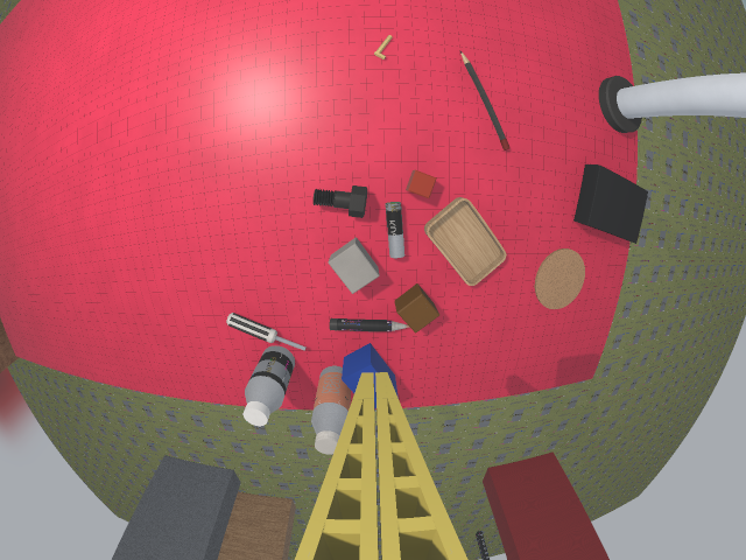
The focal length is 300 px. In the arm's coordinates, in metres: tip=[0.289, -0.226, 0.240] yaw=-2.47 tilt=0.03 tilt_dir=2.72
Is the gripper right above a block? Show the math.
Block: at (353, 265)
Spot straight below the gripper: (367, 235)
Gap right in the picture ≈ -0.016 m
Gap up in the picture ≈ -0.025 m
Picture right, in the arm's axes = (cos(yaw), sin(yaw)) = (cos(-2.47), sin(-2.47)) = (-0.783, -0.622)
Picture up, in the arm's axes = (-sin(yaw), cos(yaw)) = (0.622, -0.783)
Move = gap right × picture right + gap up × picture up = -0.016 × (-0.783, -0.622) + (-0.025) × (0.622, -0.783) = (-0.003, 0.030) m
Goal = tip + move = (0.289, -0.226) + (-0.003, 0.030) = (0.286, -0.196) m
Length of the move = √((-0.003)² + 0.030²) = 0.030 m
Lined up (within 0.02 m)? 0.030 ≥ 0.02, so no
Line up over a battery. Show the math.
Battery: at (395, 229)
Spot straight below the gripper: (367, 235)
Gap right in the picture ≈ 0.032 m
Gap up in the picture ≈ 0.010 m
Picture right, in the arm's axes = (cos(yaw), sin(yaw)) = (cos(-2.47), sin(-2.47)) = (-0.783, -0.622)
Picture up, in the arm's axes = (-sin(yaw), cos(yaw)) = (0.622, -0.783)
Move = gap right × picture right + gap up × picture up = 0.032 × (-0.783, -0.622) + 0.010 × (0.622, -0.783) = (-0.019, -0.028) m
Goal = tip + move = (0.289, -0.226) + (-0.019, -0.028) = (0.270, -0.254) m
Length of the move = √((-0.019)² + (-0.028)²) = 0.034 m
Lined up already (within 0.02 m)? 0.034 ≥ 0.02, so no
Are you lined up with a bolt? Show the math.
Bolt: at (344, 200)
Spot straight below the gripper: (367, 235)
Gap right in the picture ≈ -0.025 m
Gap up in the picture ≈ 0.046 m
Picture right, in the arm's axes = (cos(yaw), sin(yaw)) = (cos(-2.47), sin(-2.47)) = (-0.783, -0.622)
Picture up, in the arm's axes = (-sin(yaw), cos(yaw)) = (0.622, -0.783)
Move = gap right × picture right + gap up × picture up = -0.025 × (-0.783, -0.622) + 0.046 × (0.622, -0.783) = (0.048, -0.020) m
Goal = tip + move = (0.289, -0.226) + (0.048, -0.020) = (0.337, -0.246) m
Length of the move = √(0.048² + (-0.020)²) = 0.052 m
Lined up (within 0.02 m)? 0.052 ≥ 0.02, so no
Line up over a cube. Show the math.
Cube: at (416, 308)
Spot straight below the gripper: (367, 235)
Gap right in the picture ≈ 0.056 m
Gap up in the picture ≈ -0.081 m
Picture right, in the arm's axes = (cos(yaw), sin(yaw)) = (cos(-2.47), sin(-2.47)) = (-0.783, -0.622)
Picture up, in the arm's axes = (-sin(yaw), cos(yaw)) = (0.622, -0.783)
Move = gap right × picture right + gap up × picture up = 0.056 × (-0.783, -0.622) + (-0.081) × (0.622, -0.783) = (-0.094, 0.029) m
Goal = tip + move = (0.289, -0.226) + (-0.094, 0.029) = (0.195, -0.197) m
Length of the move = √((-0.094)² + 0.029²) = 0.098 m
Lined up already (within 0.02 m)? 0.098 ≥ 0.02, so no
